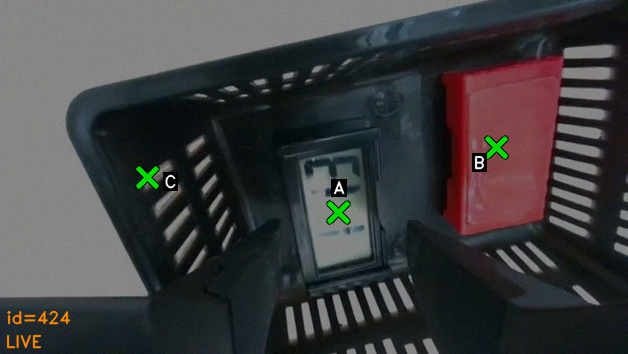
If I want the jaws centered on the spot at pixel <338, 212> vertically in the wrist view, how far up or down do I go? 0.002 m up.
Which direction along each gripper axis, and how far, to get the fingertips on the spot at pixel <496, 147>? 0.054 m to the right, then 0.027 m up, then 0.014 m forward.
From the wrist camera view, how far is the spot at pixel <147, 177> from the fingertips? Approximately 0.064 m.
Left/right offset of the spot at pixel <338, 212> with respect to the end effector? 0.002 m to the left.
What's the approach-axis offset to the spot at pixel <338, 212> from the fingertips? Approximately 0.012 m.
